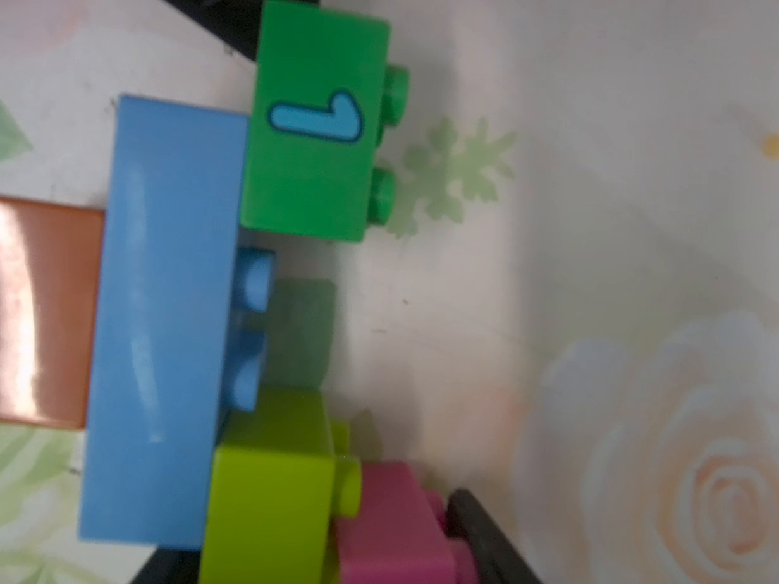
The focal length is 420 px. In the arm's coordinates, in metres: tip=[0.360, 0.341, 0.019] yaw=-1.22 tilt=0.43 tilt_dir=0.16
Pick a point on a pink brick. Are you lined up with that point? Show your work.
Pink brick: at (393, 549)
Where the gripper would land: (335, 506)
Gap right in the image ≈ 0.007 m
Gap up in the image ≈ 0.005 m (measured parallel to the ground, though from here the point appears below the landing spot)
Image right, in the arm's axes = (cos(yaw), sin(yaw)) = (cos(-1.22), sin(-1.22)) = (0.344, -0.939)
Image up, in the arm's axes = (-sin(yaw), cos(yaw)) = (0.939, 0.344)
Move = gap right × image right + gap up × image up = 0.007 × (0.344, -0.939) + 0.005 × (0.939, 0.344) = (0.007, -0.005) m
Target = tip + move = (0.360, 0.341) + (0.007, -0.005) = (0.367, 0.336) m
Length of the move = √(0.007² + (-0.005)²) = 0.009 m
Lined up (within 0.02 m)? 0.009 < 0.02, so yes
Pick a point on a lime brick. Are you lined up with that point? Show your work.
Lime brick: at (269, 511)
Where the gripper would land: (335, 506)
Gap right in the image ≈ -0.013 m
Gap up in the image ≈ 0.013 m
Image right, in the arm's axes = (cos(yaw), sin(yaw)) = (cos(-1.22), sin(-1.22)) = (0.344, -0.939)
Image up, in the arm's axes = (-sin(yaw), cos(yaw)) = (0.939, 0.344)
Move = gap right × image right + gap up × image up = -0.013 × (0.344, -0.939) + 0.013 × (0.939, 0.344) = (0.008, 0.017) m
Target = tip + move = (0.360, 0.341) + (0.008, 0.017) = (0.368, 0.358) m
Length of the move = √(0.008² + 0.017²) = 0.019 m
Lined up (within 0.02 m)? 0.019 < 0.02, so yes
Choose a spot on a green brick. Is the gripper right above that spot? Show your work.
Green brick: at (314, 117)
Where the gripper would land: (335, 506)
Gap right in the image ≈ -0.006 m
Gap up in the image ≈ 0.073 m
Image right, in the arm's axes = (cos(yaw), sin(yaw)) = (cos(-1.22), sin(-1.22)) = (0.344, -0.939)
Image up, in the arm's axes = (-sin(yaw), cos(yaw)) = (0.939, 0.344)
Move = gap right × image right + gap up × image up = -0.006 × (0.344, -0.939) + 0.073 × (0.939, 0.344) = (0.066, 0.031) m
Target = tip + move = (0.360, 0.341) + (0.066, 0.031) = (0.426, 0.372) m
Length of the move = √(0.066² + 0.031²) = 0.073 m
Lined up (within 0.02 m)? 0.073 ≥ 0.02, so no
